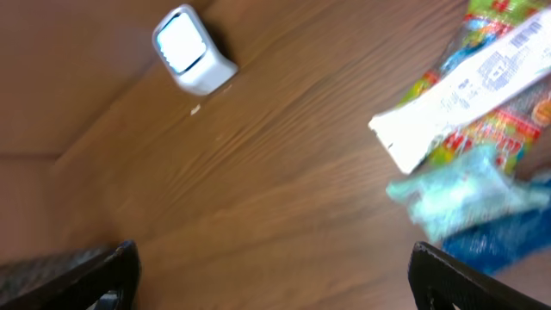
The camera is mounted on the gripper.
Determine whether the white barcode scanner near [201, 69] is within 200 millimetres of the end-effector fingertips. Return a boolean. false
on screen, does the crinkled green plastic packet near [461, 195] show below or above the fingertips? above
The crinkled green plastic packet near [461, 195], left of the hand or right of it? right
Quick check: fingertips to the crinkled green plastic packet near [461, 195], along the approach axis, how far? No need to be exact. 17 centimetres
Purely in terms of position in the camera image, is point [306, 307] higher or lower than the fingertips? lower
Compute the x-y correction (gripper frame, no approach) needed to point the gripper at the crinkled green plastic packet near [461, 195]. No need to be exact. right: 19 centimetres, down: 9 centimetres
